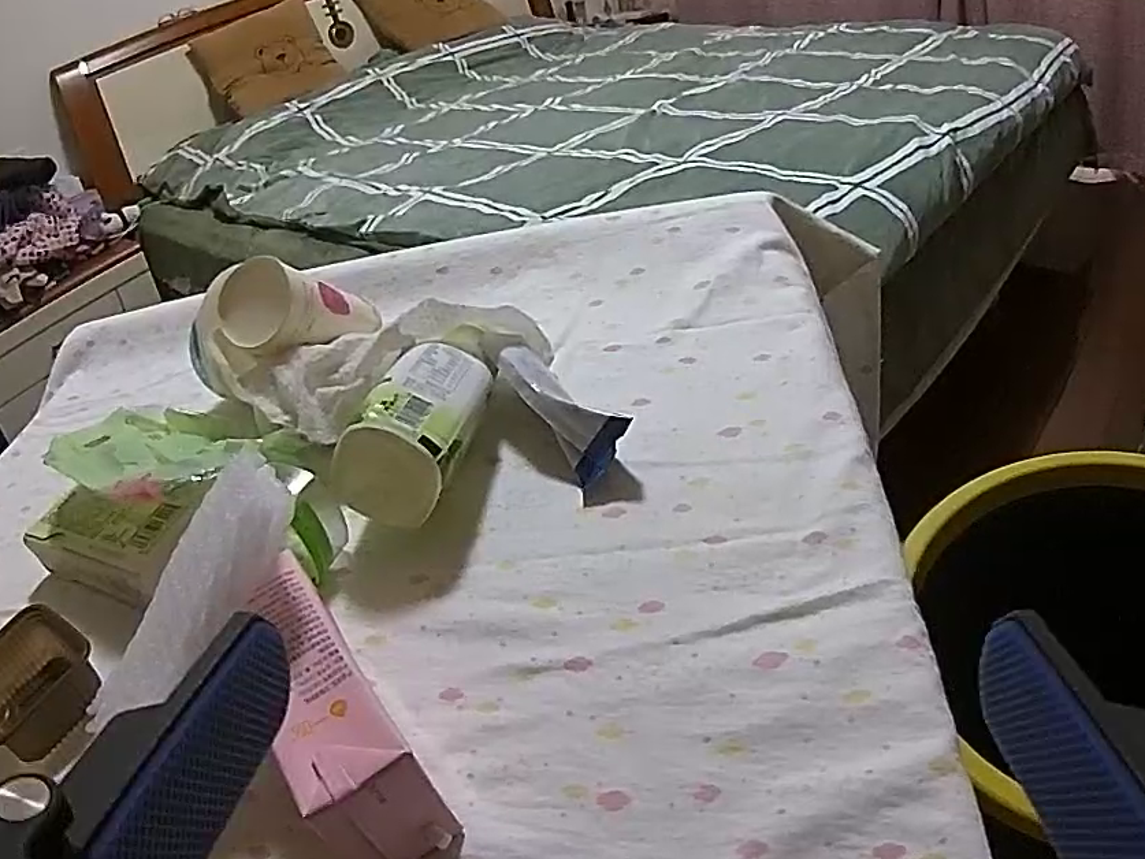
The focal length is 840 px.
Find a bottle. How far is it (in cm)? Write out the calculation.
Pixel: (393, 460)
Edges: (364, 406), (458, 456)
Apparent size = √((458 - 364)² + (456 - 406)²) = 106 px
Actual size ≈ 4.6 cm
Distance from the camera = focal length · actual size / apparent size = 840 · 4.6 / 106 = 36.5 cm
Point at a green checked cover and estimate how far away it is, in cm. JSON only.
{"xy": [872, 126], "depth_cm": 136.5}
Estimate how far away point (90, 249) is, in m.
1.902
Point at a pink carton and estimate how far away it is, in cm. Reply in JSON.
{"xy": [363, 794], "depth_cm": 21.2}
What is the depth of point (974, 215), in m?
1.366
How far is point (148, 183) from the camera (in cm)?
210.4
